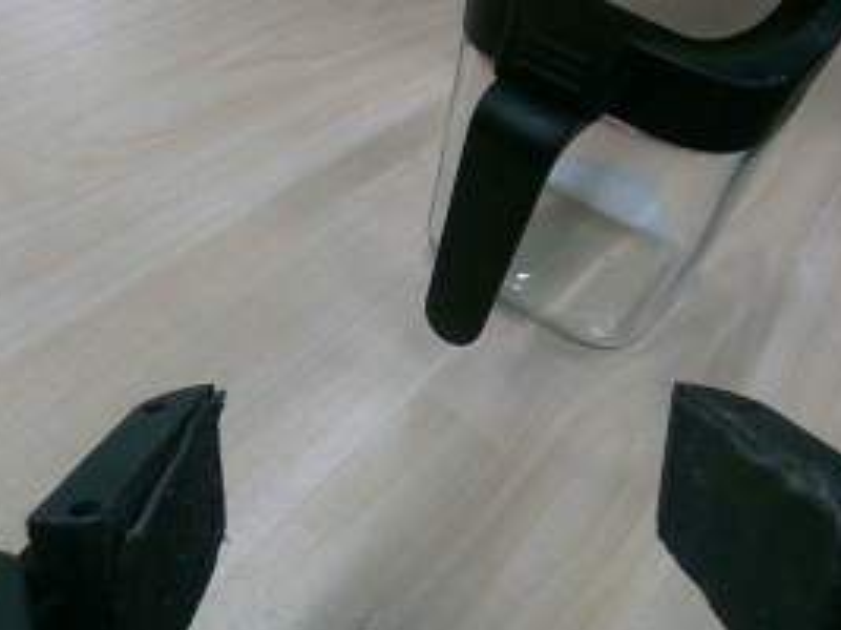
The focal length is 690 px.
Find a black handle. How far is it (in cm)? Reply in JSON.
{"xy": [521, 133], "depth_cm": 12.7}
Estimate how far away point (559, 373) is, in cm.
18.8
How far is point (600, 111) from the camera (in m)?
0.129
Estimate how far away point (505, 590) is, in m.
0.149
